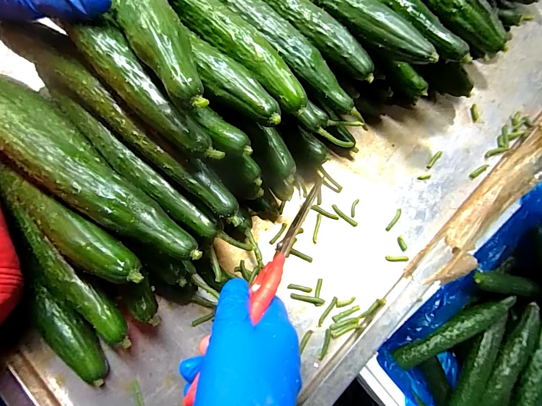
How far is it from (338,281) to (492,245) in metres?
0.333

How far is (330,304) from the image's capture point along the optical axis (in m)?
0.308

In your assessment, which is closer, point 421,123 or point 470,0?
point 470,0

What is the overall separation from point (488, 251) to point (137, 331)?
52.6cm

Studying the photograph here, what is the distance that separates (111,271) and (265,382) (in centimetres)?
12.0

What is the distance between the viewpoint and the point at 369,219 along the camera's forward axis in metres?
0.335

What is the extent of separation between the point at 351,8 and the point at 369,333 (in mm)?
312

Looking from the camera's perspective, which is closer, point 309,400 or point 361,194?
point 309,400

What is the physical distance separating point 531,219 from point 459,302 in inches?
7.26

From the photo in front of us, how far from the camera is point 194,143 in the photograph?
0.192 meters

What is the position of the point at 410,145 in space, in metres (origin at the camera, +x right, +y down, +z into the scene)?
(0.170, -0.070, 0.361)

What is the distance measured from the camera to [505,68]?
1.277ft

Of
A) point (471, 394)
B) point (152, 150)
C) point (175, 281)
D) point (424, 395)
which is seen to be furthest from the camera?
point (424, 395)

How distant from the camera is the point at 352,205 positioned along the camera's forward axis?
0.340 m

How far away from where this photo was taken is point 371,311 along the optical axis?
30.5cm

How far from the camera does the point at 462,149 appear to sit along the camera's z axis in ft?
1.176

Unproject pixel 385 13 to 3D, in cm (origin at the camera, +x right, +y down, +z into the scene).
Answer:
(10.6, -17.6, 27.5)

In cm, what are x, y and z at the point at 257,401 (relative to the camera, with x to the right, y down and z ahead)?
(-0.7, 9.8, 14.7)

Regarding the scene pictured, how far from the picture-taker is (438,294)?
48.8 cm

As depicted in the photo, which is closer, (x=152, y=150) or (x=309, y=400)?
(x=152, y=150)

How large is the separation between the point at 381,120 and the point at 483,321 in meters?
0.379

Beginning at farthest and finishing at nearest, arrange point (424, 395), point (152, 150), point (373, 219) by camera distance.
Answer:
point (424, 395) → point (373, 219) → point (152, 150)

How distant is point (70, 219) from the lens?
21.4 cm
